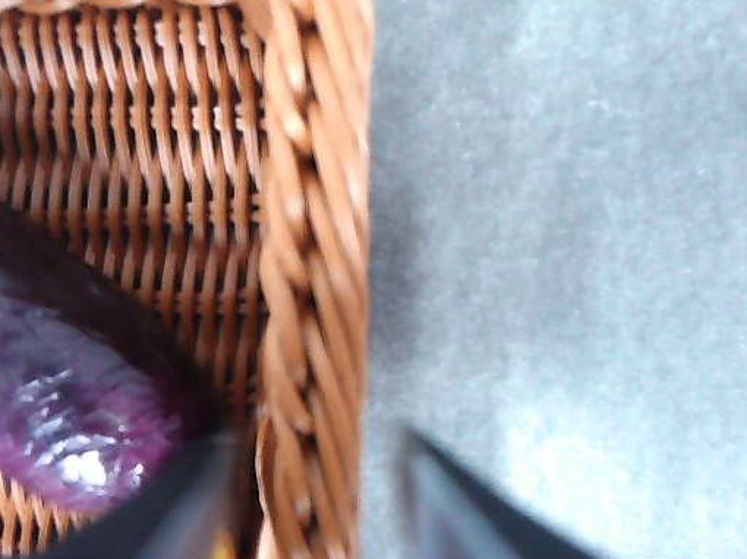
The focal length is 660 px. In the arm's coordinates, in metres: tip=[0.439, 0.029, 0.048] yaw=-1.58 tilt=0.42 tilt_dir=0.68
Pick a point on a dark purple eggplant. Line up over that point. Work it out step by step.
Dark purple eggplant: at (59, 379)
Where the gripper would land: (360, 405)
Error right in the image: about -0.048 m
Error up in the image: about 0.012 m
Image right, in the arm's axes = (cos(yaw), sin(yaw)) = (cos(-1.58), sin(-1.58)) = (-0.009, -1.000)
Image up, in the arm's axes = (-sin(yaw), cos(yaw)) = (1.000, -0.009)
Move = error right * image right + error up * image up = -0.048 * (-0.009, -1.000) + 0.012 * (1.000, -0.009) = (0.012, 0.048) m
New position = tip + move = (0.439, 0.029) + (0.012, 0.048) = (0.451, 0.077) m
Distance to move = sqrt(0.012^2 + 0.048^2) = 0.049 m
Lined up to begin with (within 0.02 m)? 0.049 >= 0.02, so no
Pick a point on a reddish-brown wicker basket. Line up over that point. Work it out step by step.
Reddish-brown wicker basket: at (166, 109)
Where the gripper would land: (360, 405)
Error right in the image: about -0.045 m
Error up in the image: about 0.071 m
Image right, in the arm's axes = (cos(yaw), sin(yaw)) = (cos(-1.58), sin(-1.58)) = (-0.009, -1.000)
Image up, in the arm's axes = (-sin(yaw), cos(yaw)) = (1.000, -0.009)
Move = error right * image right + error up * image up = -0.045 * (-0.009, -1.000) + 0.071 * (1.000, -0.009) = (0.071, 0.044) m
New position = tip + move = (0.439, 0.029) + (0.071, 0.044) = (0.510, 0.073) m
Distance to move = sqrt(0.071^2 + 0.044^2) = 0.084 m
Lined up to begin with (within 0.02 m)? 0.084 >= 0.02, so no
